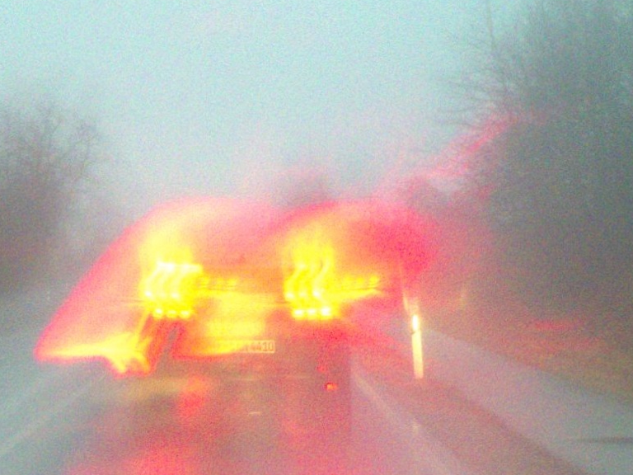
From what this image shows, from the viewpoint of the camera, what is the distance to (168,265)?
21467 millimetres

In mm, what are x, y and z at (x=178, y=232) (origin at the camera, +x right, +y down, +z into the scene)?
(-1044, -41, 21364)

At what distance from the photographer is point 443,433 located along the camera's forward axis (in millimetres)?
21552

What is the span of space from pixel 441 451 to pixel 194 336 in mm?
2069

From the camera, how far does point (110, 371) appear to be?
21358mm

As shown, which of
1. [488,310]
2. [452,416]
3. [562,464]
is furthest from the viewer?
[488,310]

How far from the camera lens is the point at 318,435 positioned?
69.9ft

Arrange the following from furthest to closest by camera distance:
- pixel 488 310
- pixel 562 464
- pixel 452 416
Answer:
pixel 488 310 > pixel 562 464 > pixel 452 416

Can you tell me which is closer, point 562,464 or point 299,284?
point 299,284

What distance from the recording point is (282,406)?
71.1 ft

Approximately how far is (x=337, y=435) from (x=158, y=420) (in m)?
1.37

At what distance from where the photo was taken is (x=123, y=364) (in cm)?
2141

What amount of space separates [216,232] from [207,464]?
1.75m

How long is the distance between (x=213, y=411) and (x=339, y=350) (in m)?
1.06

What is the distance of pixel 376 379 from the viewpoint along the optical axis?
2150cm

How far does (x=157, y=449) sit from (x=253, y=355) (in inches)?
40.1

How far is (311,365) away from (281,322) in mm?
405

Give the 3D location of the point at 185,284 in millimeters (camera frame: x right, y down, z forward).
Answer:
(-991, 354, 21410)

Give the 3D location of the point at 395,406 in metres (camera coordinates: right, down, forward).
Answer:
(0.60, 1.28, 21.46)

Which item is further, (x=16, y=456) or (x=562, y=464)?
(x=562, y=464)

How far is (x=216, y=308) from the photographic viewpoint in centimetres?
2148

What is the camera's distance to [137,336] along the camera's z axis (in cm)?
2140

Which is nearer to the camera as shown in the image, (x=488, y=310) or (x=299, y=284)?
(x=299, y=284)
